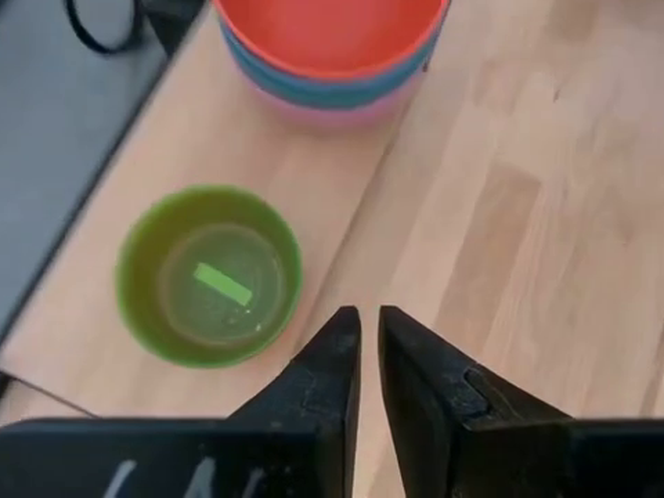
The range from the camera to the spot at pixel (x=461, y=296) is thirty-nine centimetres.
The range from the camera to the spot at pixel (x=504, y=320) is thirty-nine centimetres.
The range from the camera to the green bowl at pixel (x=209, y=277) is thirty-three centimetres.
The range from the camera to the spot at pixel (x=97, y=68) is one hundred thirty-six centimetres.
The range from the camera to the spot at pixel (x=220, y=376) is thirty-two centimetres.
